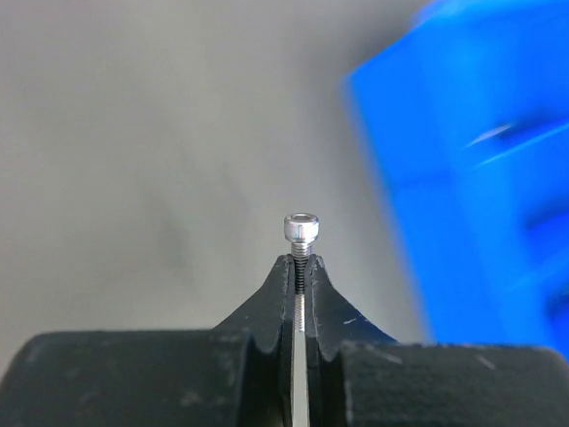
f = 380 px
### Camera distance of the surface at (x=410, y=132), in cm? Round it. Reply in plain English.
The z-distance from the camera to the surface at (x=410, y=132) is 22 cm.

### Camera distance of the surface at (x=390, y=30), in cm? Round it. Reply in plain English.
The z-distance from the camera to the surface at (x=390, y=30) is 28 cm.

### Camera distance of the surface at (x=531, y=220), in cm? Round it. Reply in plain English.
The z-distance from the camera to the surface at (x=531, y=220) is 32 cm.

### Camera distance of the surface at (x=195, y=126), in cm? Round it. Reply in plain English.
The z-distance from the camera to the surface at (x=195, y=126) is 22 cm.

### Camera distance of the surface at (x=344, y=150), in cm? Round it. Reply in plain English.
The z-distance from the camera to the surface at (x=344, y=150) is 26 cm.

